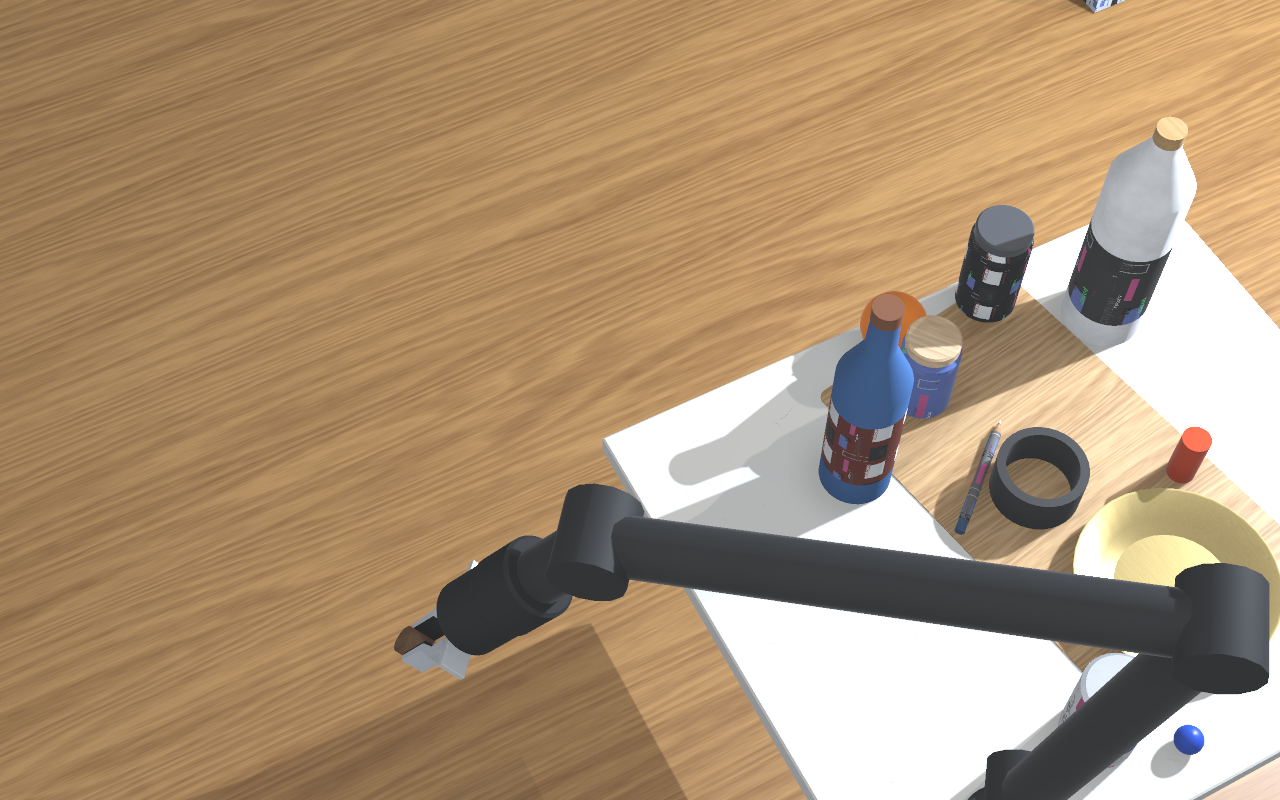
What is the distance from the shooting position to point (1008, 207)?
6.029ft

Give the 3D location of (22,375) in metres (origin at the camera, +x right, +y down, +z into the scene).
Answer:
(-0.995, -0.039, 2.777)

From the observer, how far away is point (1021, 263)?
1.83 m

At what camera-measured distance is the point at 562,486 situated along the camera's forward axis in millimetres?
2665

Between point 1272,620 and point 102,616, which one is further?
point 102,616

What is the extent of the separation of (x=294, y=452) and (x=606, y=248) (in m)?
0.63

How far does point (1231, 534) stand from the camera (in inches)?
69.40

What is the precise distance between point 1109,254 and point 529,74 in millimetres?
1567

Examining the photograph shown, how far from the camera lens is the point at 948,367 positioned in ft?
5.83

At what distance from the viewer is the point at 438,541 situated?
2.61 metres

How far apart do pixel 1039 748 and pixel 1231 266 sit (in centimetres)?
167.9

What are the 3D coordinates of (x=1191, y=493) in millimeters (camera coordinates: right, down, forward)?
(569, 96, 1779)

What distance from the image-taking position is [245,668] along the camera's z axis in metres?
2.50

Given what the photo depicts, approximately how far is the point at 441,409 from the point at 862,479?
1.13 meters

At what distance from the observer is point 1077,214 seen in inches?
116.03

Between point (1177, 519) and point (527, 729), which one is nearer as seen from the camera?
point (1177, 519)

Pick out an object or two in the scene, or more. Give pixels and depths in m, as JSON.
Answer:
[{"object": "jar", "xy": [932, 363], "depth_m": 1.763}]

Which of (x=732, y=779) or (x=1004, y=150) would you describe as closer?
(x=732, y=779)
